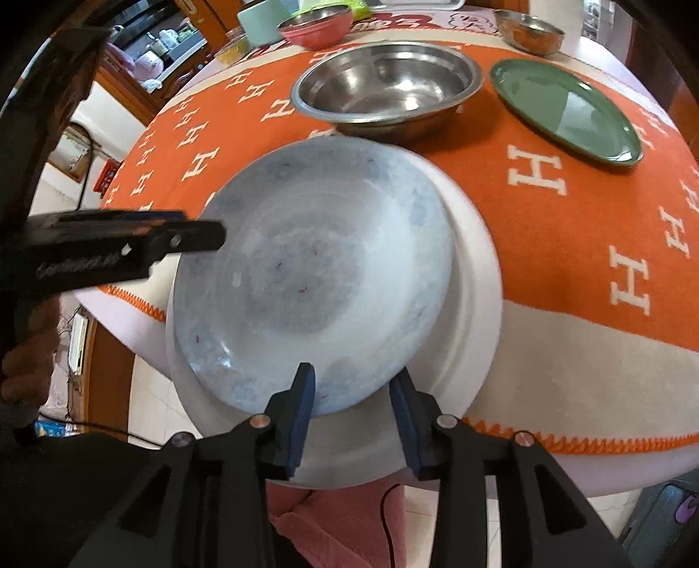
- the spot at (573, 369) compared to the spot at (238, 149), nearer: The spot at (573, 369).
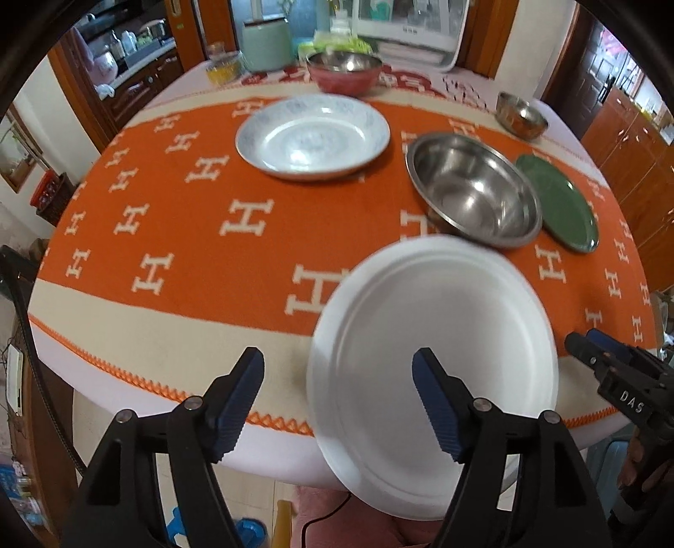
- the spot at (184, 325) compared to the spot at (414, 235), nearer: The spot at (184, 325).
